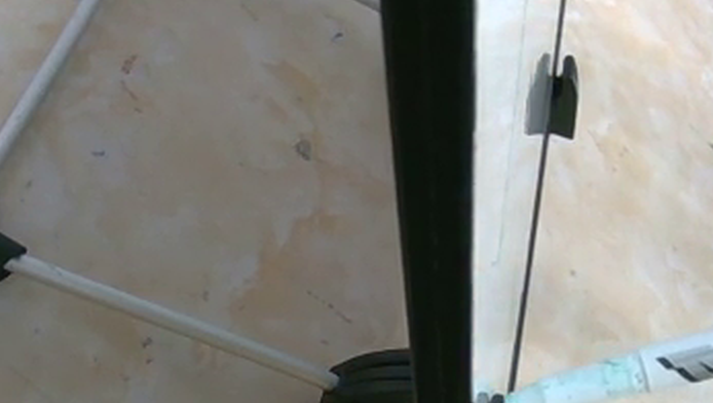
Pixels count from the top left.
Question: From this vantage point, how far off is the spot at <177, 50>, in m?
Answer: 0.283 m

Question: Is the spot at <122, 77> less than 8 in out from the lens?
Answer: no

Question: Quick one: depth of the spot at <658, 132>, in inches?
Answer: 16.1 in

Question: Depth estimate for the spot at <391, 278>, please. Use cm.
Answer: 27.4 cm

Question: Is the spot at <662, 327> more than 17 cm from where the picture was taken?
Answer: yes

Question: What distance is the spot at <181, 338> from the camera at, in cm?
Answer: 22.8 cm

